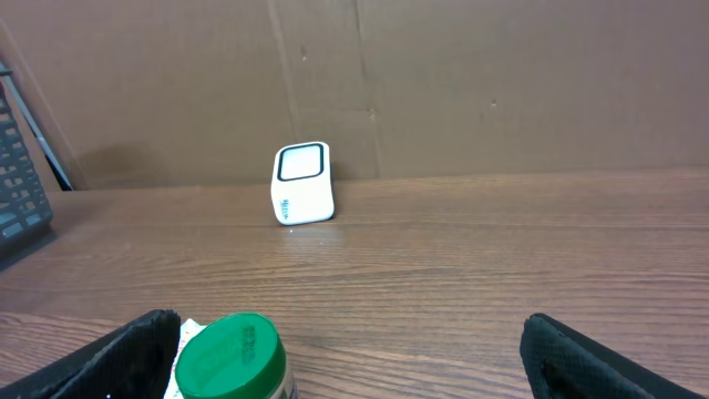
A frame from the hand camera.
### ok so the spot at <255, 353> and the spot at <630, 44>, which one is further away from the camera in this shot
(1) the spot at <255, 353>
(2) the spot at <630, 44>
(2)

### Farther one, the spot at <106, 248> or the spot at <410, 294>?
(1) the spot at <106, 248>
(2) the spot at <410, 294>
(1)

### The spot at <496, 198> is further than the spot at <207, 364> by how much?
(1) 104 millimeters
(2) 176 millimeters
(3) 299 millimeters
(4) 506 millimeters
(3)

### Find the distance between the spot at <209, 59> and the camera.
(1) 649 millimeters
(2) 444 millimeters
(1)

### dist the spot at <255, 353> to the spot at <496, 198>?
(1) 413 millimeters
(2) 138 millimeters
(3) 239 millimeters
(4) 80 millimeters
(1)

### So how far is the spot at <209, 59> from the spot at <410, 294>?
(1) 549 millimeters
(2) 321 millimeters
(1)

